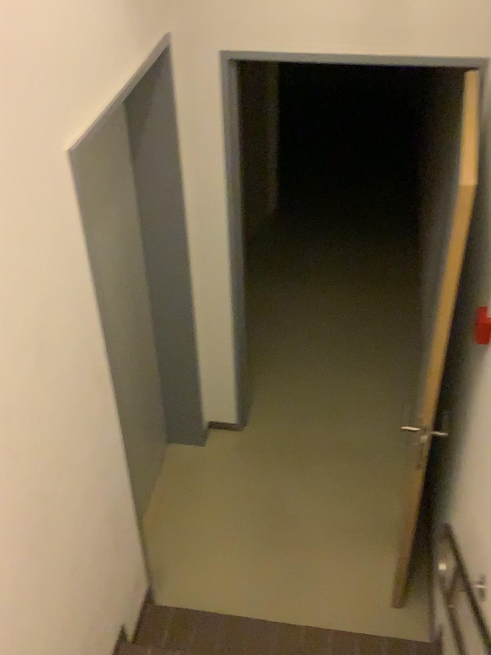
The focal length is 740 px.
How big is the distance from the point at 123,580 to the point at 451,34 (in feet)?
7.57

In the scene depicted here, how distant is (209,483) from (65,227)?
212 centimetres

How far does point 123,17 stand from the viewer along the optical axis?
7.35 ft

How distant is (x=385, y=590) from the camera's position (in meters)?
3.21

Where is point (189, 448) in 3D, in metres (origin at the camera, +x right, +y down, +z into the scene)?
(-0.30, 0.64, 3.90)

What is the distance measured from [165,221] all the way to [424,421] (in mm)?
1385

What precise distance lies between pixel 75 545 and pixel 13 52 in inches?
54.0

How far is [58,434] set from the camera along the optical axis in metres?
1.99

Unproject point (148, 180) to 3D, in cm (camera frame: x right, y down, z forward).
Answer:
(-40, -61, 305)

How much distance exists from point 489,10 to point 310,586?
2.43m

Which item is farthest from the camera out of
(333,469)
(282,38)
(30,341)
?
(333,469)

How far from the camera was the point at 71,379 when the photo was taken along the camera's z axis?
2060mm

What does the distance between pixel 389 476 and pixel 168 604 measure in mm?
1274

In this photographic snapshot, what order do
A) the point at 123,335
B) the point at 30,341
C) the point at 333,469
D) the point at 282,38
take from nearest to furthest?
the point at 30,341 → the point at 282,38 → the point at 123,335 → the point at 333,469

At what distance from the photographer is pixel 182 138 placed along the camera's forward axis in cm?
301

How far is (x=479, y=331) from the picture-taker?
2511mm

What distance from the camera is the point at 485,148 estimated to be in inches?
102

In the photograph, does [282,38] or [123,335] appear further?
[123,335]

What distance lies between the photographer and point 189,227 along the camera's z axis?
3.21 meters

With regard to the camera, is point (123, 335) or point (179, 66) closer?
point (179, 66)

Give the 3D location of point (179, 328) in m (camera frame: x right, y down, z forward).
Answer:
(-0.31, 0.00, 3.50)

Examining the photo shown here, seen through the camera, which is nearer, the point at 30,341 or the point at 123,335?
the point at 30,341

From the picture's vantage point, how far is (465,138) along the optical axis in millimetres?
2226
